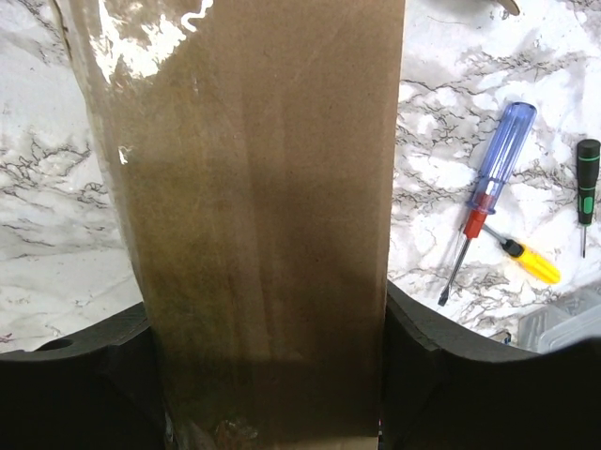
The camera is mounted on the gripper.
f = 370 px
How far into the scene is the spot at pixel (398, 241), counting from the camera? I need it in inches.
13.0 inches

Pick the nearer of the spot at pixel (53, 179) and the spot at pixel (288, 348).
The spot at pixel (288, 348)

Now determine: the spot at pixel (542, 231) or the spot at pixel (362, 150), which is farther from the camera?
The spot at pixel (542, 231)

